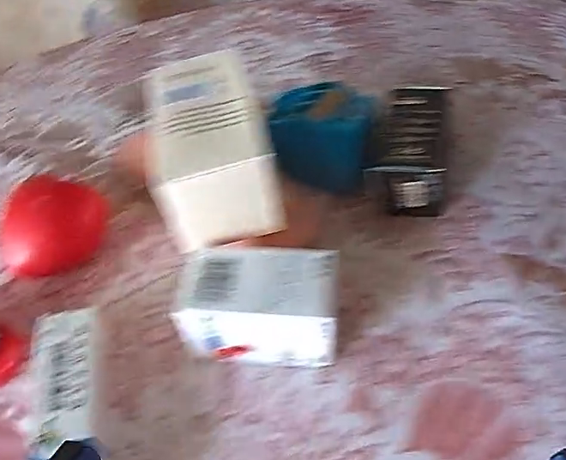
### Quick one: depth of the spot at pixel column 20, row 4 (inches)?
28.8 in

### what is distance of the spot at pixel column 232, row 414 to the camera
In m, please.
0.230 m

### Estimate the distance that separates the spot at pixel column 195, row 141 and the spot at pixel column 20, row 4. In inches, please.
28.1 in

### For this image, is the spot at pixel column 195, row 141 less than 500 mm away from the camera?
yes

